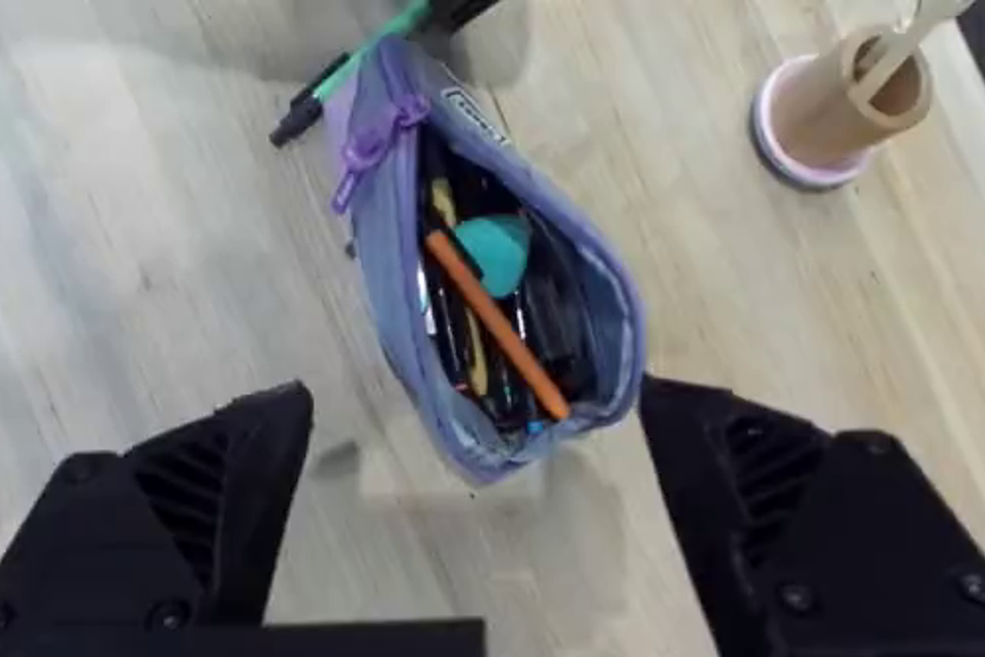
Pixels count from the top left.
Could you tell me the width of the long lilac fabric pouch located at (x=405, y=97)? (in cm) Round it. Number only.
10

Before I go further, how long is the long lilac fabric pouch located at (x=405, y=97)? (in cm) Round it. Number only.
20

